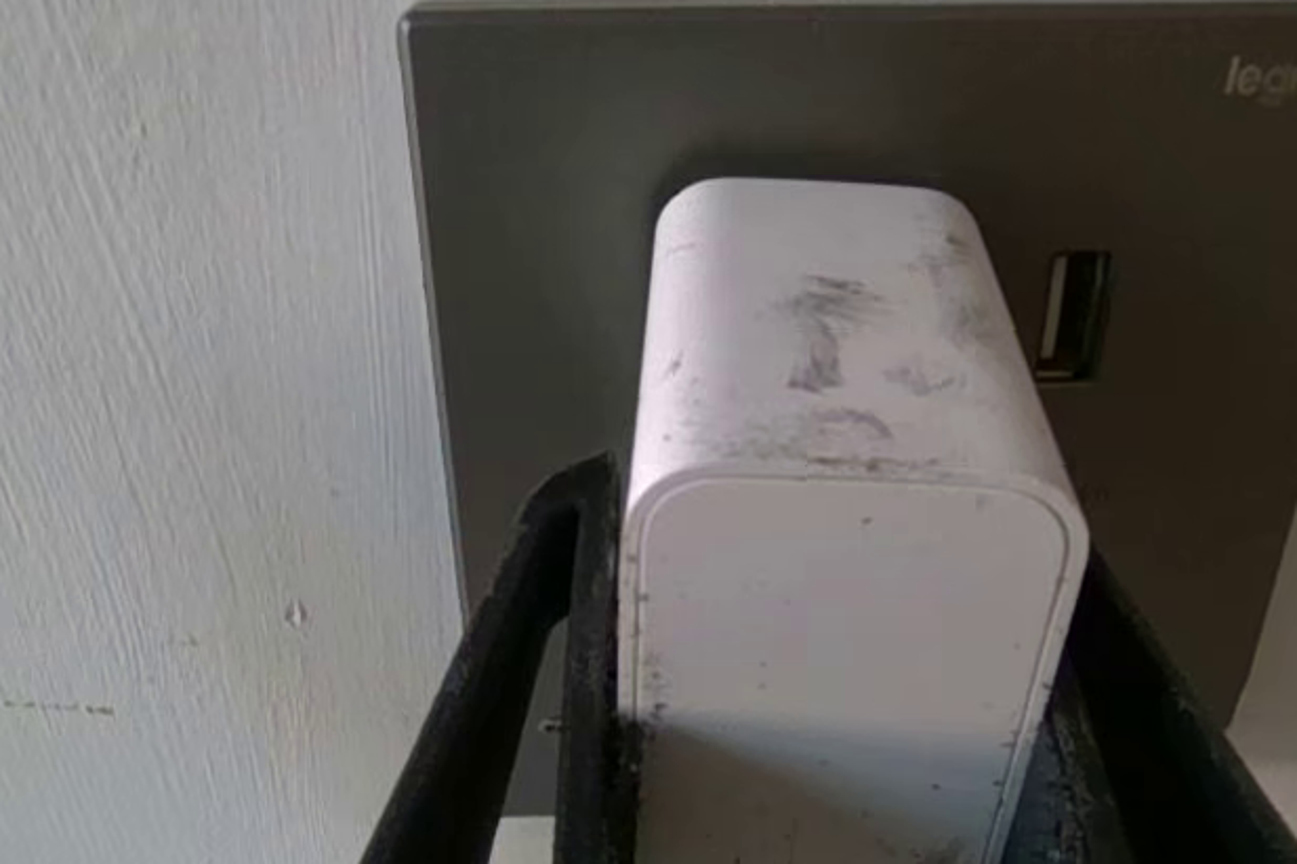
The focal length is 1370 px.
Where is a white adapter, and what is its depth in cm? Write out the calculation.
Location: (854, 520)
Endpoints: (622, 593), (1069, 618)
Size in the image = sqrt((1069 - 622)^2 + (618 - 593)^2) = 448 px
Real size: about 3.1 cm
Depth = focal length * real size / size in the image = 1370 * 3.1 / 448 = 9.5 cm
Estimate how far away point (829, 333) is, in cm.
10.4
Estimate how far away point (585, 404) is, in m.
0.140
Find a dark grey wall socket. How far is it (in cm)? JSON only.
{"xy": [1153, 135], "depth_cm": 12.7}
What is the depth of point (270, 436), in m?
0.154
